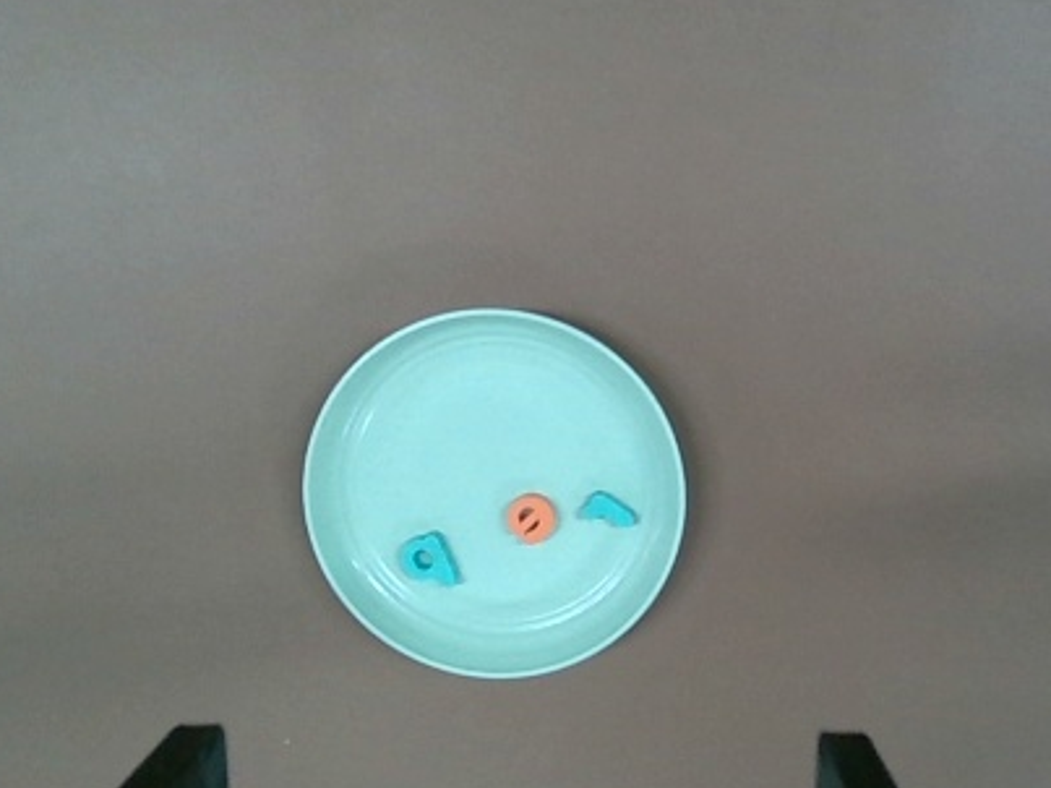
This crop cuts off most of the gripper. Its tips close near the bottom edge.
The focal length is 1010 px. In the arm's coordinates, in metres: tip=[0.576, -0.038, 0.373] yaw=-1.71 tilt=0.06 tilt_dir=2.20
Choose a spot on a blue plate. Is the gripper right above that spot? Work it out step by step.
Blue plate: pixel (473, 416)
Going straight down, the gripper lands at: (601, 391)
Error right in the picture ≈ -0.068 m
Error up in the picture ≈ -0.014 m
Picture right, in the arm's axes = (cos(yaw), sin(yaw)) = (cos(-1.71), sin(-1.71)) = (-0.139, -0.990)
Picture up, in the arm's axes = (-sin(yaw), cos(yaw)) = (0.990, -0.139)
Move = error right × picture right + error up × picture up = -0.068 × (-0.139, -0.990) + (-0.014) × (0.990, -0.139) = (-0.004, 0.069) m
New position = tip + move = (0.576, -0.038) + (-0.004, 0.069) = (0.572, 0.031) m
Distance to move = √((-0.004)² + 0.069²) = 0.069 m
Lined up (within 0.02 m)? 0.069 ≥ 0.02, so no
